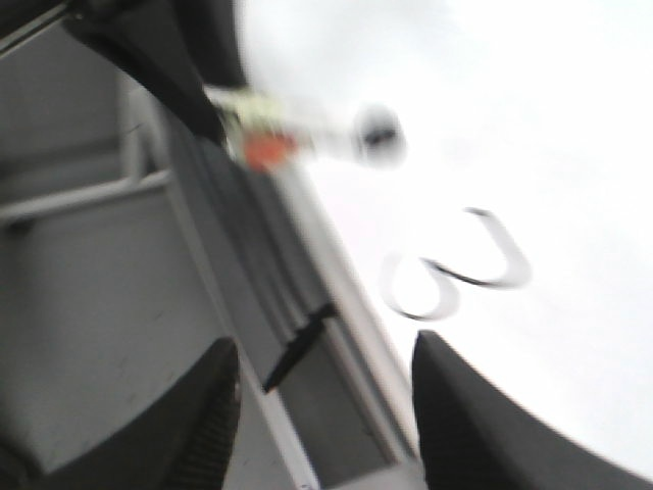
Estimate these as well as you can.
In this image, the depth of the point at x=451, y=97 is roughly 29.4 centimetres.
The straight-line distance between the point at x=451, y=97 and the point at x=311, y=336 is 27.1 centimetres.
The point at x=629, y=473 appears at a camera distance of 6.1 centimetres.
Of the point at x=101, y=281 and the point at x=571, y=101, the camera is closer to the point at x=571, y=101.
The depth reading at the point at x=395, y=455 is 41.0 centimetres.
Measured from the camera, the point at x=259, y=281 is 53.5 centimetres away.
